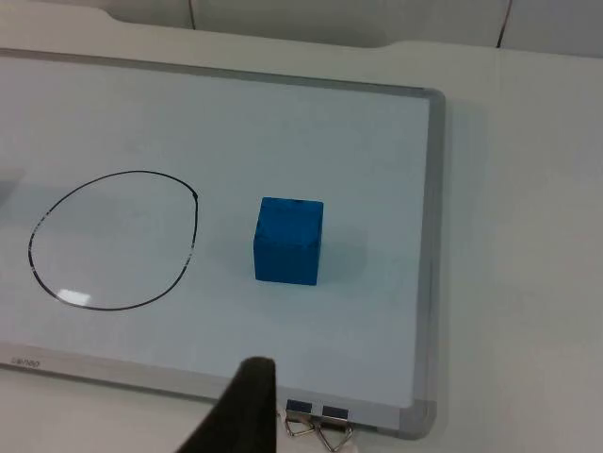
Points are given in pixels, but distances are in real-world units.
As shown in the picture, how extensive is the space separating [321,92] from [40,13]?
418 mm

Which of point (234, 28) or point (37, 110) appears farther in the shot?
point (234, 28)

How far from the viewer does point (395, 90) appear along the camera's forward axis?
2.113 ft

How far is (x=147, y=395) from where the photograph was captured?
0.414 meters

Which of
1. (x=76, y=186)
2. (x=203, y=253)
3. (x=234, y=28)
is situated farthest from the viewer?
(x=234, y=28)

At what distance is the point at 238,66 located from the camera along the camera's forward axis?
27.15 inches

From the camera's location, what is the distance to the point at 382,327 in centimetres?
44.5

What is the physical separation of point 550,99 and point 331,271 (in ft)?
1.142

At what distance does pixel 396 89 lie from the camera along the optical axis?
0.645 meters

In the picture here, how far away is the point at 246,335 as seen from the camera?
44.1cm

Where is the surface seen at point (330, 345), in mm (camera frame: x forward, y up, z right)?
(434, -78, 23)

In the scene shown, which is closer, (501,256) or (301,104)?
(501,256)

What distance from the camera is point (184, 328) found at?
1.460 ft

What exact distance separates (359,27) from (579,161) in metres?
0.327

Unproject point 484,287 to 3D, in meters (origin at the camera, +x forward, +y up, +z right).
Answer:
(0.474, -0.037, 0.151)

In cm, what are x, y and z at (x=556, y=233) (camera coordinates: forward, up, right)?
(51.2, 0.8, 22.6)

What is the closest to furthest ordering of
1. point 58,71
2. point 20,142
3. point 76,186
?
point 76,186, point 20,142, point 58,71

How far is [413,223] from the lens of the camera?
1.689 ft

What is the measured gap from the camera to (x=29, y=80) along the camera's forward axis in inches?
26.11

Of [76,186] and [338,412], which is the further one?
[76,186]

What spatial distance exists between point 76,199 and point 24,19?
37.7 centimetres

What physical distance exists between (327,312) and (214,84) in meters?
0.332

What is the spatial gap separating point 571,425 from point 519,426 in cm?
3.6
